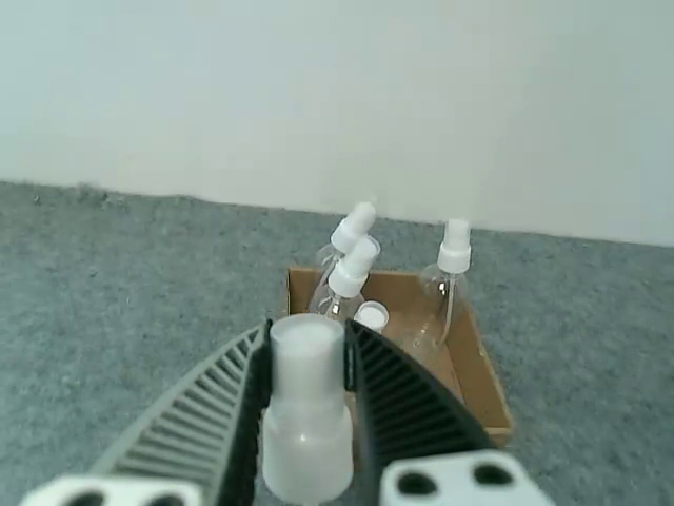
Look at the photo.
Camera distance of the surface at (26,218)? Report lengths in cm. 45.3cm.
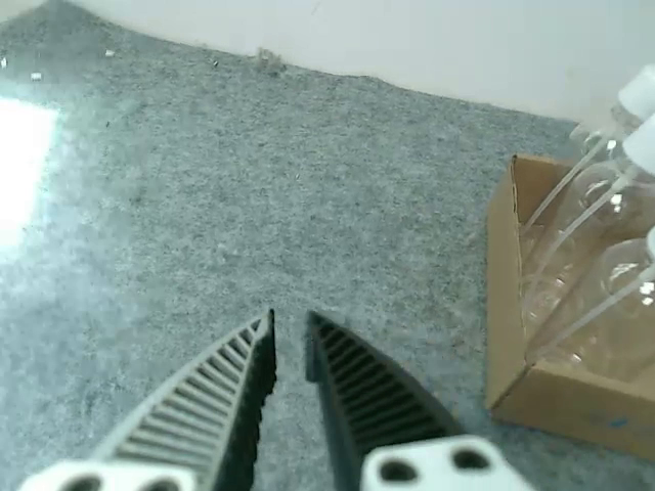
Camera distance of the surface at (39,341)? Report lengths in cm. 27.7cm.
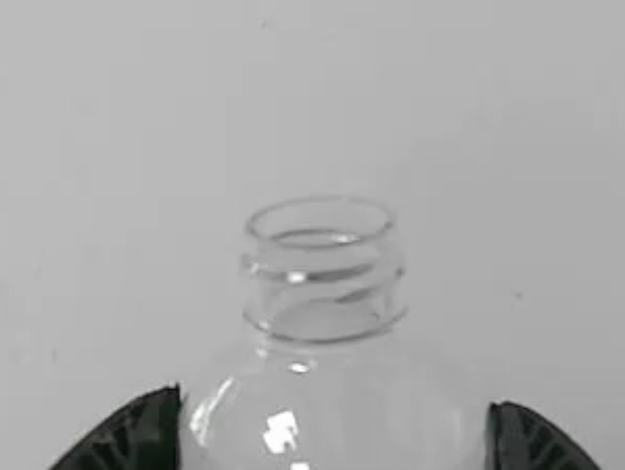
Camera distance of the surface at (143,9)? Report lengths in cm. 52.3cm.
